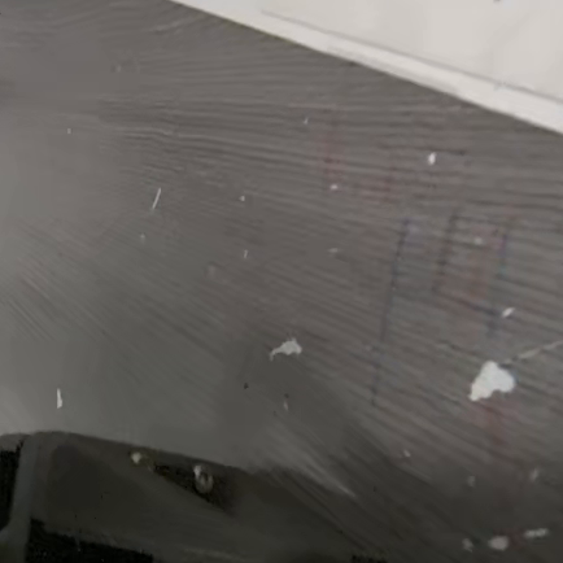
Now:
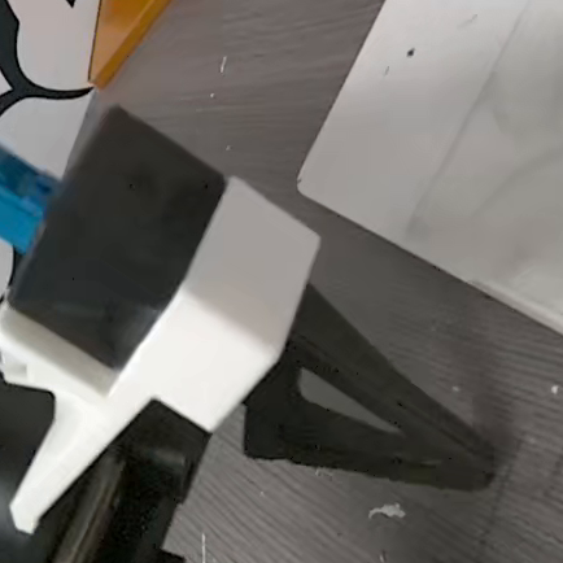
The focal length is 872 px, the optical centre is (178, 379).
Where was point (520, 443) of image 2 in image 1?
[403, 235]
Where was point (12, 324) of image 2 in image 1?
moved
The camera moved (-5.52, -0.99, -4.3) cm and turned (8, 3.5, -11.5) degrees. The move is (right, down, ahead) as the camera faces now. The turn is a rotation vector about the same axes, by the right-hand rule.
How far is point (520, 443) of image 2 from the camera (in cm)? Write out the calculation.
Same point in image 1: (403, 235)
Lens distortion: small, but non-square pixels can throw off triangulation
Estimated depth: about 24.3 cm
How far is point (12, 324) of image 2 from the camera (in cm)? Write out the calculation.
Same point in image 1: it moved, so can't triangulate
Estimated depth: about 14.2 cm
